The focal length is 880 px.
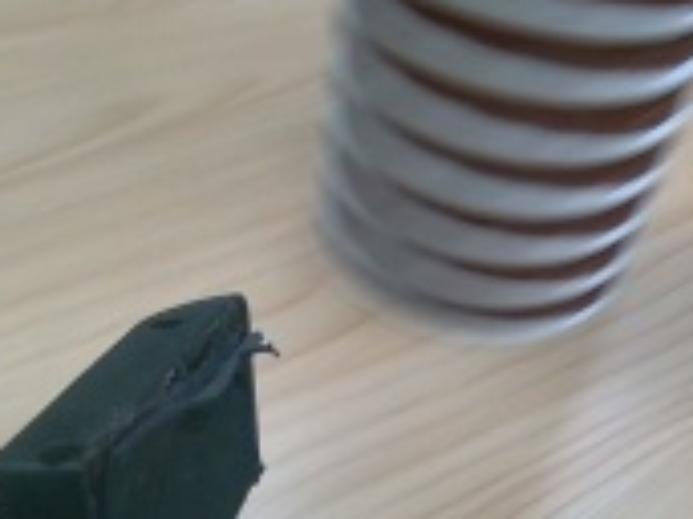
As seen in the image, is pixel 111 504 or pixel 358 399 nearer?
pixel 111 504

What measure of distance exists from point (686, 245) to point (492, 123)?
0.108 metres

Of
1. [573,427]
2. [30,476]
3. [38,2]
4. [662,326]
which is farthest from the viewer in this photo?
[38,2]

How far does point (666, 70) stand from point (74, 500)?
151 mm

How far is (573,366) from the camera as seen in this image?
0.216m

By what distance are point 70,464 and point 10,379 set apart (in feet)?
0.477

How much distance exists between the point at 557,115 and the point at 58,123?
6.08 inches

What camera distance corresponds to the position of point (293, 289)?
0.748 feet

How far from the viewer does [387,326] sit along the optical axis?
8.70 inches

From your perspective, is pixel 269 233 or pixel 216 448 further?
pixel 269 233

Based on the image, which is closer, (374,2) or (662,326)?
(374,2)

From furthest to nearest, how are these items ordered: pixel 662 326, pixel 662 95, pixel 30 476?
pixel 662 326 → pixel 662 95 → pixel 30 476

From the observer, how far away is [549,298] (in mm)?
215

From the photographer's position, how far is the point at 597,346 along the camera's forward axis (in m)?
0.222

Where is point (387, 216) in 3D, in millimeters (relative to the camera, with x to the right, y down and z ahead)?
(10, -10, 212)

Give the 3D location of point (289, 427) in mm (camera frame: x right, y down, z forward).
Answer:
(-12, 37, 196)

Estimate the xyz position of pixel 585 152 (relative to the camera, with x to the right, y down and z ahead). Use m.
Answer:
(0.051, -0.023, 0.185)

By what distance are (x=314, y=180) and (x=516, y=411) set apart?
0.096 meters

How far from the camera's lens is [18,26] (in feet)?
1.006

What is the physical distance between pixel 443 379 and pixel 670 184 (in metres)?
0.121

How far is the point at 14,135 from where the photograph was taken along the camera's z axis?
26.3cm

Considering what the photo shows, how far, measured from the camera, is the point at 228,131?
275 mm

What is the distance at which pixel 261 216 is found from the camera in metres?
0.248
